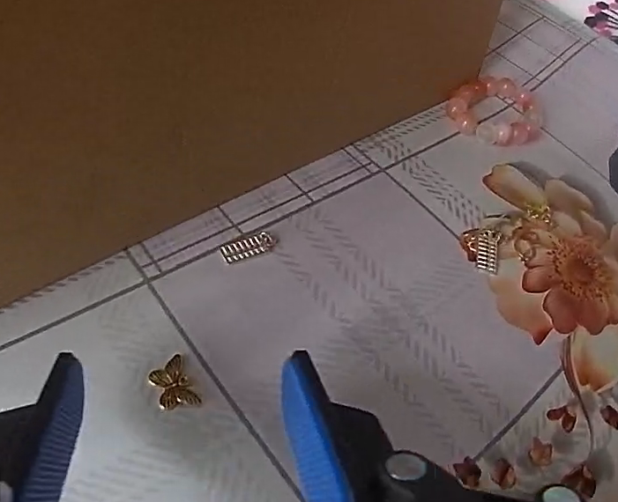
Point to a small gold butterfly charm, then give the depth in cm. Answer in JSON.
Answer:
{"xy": [174, 383], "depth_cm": 13.6}

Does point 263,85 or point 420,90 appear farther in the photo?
point 420,90

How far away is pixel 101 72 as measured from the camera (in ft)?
0.356

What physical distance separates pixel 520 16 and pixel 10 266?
1.050 feet

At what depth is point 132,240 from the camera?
0.525 feet

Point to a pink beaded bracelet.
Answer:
(495, 121)

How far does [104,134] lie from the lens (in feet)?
0.401

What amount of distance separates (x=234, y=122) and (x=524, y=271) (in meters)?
0.113

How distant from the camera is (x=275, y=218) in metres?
0.180

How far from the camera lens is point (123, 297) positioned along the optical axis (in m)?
0.150

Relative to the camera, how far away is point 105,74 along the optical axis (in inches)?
4.31

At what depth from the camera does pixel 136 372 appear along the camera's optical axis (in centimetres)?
13.6

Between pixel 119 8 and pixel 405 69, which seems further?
pixel 405 69

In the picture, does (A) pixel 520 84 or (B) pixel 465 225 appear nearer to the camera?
(B) pixel 465 225

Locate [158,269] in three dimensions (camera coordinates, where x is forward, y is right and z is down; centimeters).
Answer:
(15.9, -4.5, 0.6)

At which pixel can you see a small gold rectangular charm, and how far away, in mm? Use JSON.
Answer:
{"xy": [245, 251], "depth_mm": 169}

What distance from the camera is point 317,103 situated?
0.578 ft

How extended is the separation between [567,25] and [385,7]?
8.31 inches

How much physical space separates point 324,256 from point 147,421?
3.00 inches

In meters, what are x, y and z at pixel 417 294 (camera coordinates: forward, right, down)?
(0.170, 0.035, 0.014)

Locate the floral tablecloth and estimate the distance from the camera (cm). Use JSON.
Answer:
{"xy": [358, 343], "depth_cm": 15.4}

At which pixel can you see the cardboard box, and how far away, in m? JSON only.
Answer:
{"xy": [49, 97], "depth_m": 0.103}
